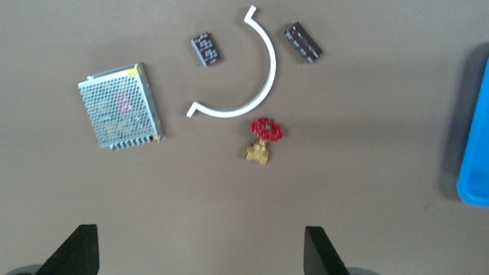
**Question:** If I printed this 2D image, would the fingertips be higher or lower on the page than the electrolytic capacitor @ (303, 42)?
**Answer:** Lower

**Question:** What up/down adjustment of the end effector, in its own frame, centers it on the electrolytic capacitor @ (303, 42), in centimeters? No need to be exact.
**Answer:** Up 14 centimeters

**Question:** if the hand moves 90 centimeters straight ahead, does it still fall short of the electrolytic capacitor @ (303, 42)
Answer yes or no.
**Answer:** No

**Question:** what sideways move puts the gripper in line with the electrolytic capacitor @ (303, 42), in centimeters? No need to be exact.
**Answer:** Right 13 centimeters

